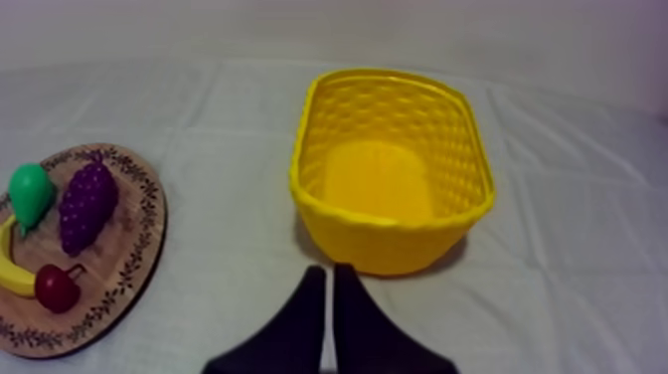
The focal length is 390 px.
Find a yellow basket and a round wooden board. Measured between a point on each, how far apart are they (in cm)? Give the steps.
Yellow basket: at (393, 183), depth ≈ 45.7 cm
Round wooden board: at (43, 334), depth ≈ 28.5 cm
Offset in the image plane ≈ 39.8 cm
Depth offset = 45.7 - 28.5 = 17.2 cm
Total distance = √(offset in the image plane² + depth offset²) = √(39.8² + 17.2²) = 43.4 cm
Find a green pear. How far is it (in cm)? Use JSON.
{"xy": [31, 186], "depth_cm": 36.0}
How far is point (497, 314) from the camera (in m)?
0.356
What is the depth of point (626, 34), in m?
0.547
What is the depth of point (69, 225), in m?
0.346
